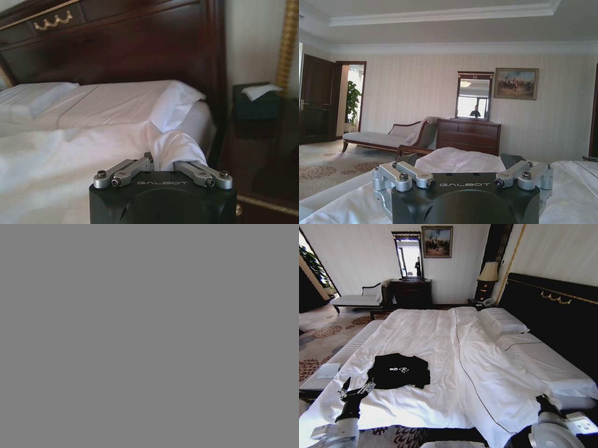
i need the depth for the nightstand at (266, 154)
475 millimetres.

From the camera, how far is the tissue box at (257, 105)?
555 millimetres.

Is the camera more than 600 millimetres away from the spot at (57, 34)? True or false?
True.

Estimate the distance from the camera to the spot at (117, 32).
901 millimetres.

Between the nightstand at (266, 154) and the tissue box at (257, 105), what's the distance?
156 millimetres.

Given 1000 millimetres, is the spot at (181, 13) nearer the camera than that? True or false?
True.

